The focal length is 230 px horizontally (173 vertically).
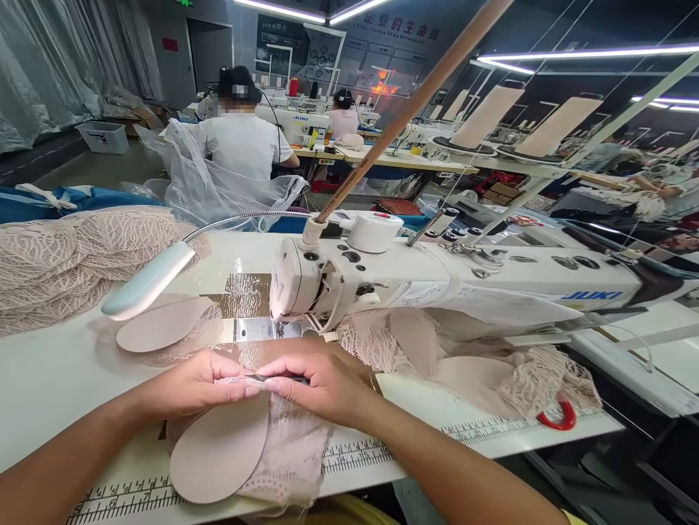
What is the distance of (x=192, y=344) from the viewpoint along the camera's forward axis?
260mm

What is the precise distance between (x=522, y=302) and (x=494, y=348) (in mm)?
178

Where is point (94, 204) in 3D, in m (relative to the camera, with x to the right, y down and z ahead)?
(-0.497, -0.155, 0.336)

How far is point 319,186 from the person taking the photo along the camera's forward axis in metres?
2.347

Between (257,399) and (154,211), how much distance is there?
0.403m

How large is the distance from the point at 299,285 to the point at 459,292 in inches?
6.24

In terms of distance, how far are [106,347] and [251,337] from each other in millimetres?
183

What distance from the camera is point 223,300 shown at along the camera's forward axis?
0.336m

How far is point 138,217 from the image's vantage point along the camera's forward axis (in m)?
0.295

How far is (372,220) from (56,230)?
433 mm

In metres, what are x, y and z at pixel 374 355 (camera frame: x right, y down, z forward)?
(0.031, 0.173, 0.338)

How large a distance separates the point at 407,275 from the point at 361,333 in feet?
0.619

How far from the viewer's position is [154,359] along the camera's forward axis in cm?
23.0

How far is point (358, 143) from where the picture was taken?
5.010 feet

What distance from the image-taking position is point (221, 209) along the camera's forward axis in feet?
1.420

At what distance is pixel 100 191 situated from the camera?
13.34 inches

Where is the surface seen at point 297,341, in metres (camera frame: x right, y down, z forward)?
(-0.080, 0.160, 0.338)

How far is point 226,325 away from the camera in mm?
308
